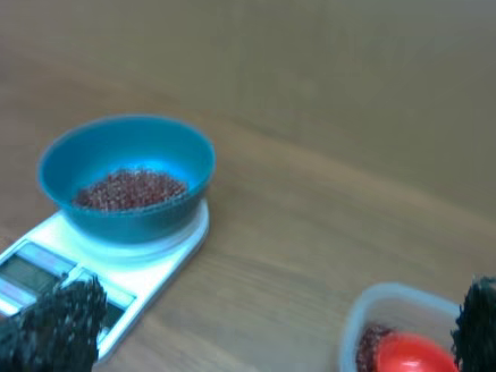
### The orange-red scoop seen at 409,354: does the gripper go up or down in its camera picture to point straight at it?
down

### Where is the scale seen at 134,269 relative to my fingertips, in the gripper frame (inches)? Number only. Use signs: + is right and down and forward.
-6.0, 6.9, 8.6

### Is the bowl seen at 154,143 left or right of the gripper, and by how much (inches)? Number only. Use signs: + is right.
-6.5

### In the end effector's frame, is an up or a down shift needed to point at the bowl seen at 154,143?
down

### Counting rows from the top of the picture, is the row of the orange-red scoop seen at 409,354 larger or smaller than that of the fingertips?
larger

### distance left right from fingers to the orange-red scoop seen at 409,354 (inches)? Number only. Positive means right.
4.1

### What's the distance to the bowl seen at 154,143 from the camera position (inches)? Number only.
17.9

